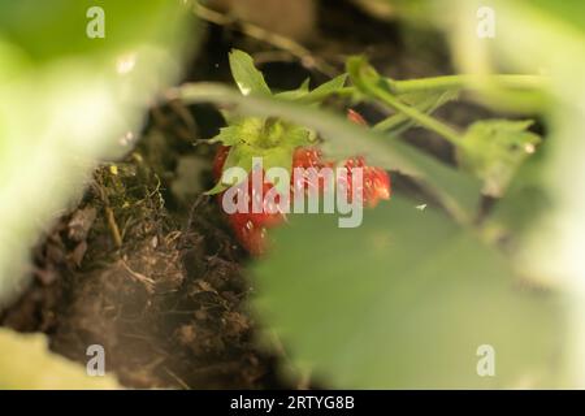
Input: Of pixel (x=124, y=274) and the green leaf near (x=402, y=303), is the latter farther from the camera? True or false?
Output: False.
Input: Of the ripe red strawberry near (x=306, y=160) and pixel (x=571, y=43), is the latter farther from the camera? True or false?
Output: False.
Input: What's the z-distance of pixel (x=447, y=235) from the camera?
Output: 23.5 centimetres.
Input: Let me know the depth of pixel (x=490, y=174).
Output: 25.0 centimetres.
